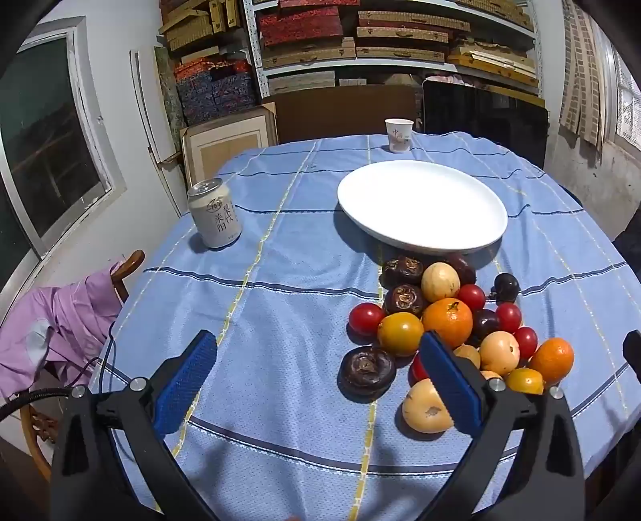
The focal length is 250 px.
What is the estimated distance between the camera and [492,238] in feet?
0.774

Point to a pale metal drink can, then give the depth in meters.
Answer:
(214, 215), 0.307 meters

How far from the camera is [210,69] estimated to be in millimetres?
1128

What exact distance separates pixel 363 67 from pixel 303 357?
5.074ft

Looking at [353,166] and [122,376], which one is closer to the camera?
[122,376]

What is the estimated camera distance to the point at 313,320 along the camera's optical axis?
0.765 ft

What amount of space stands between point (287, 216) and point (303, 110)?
45.95 inches

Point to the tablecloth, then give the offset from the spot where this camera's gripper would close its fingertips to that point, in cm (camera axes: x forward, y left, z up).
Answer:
(281, 280), offset (14.7, 4.1, 1.6)

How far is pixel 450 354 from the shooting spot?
83 mm

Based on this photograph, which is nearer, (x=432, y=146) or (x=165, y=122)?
(x=432, y=146)

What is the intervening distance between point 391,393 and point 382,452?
0.050 meters

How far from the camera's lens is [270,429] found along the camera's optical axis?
156 mm

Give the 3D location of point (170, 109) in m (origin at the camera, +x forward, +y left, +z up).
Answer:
(1.170, 0.966, 1.021)

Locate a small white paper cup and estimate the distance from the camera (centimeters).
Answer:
[398,135], 52.1 centimeters

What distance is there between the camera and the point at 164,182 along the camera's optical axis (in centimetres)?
127.1

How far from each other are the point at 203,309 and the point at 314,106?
1353 millimetres

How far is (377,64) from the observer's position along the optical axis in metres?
1.020

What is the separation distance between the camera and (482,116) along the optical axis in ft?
3.328

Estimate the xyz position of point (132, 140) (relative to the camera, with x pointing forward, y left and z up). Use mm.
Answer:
(951, 1026, 685)
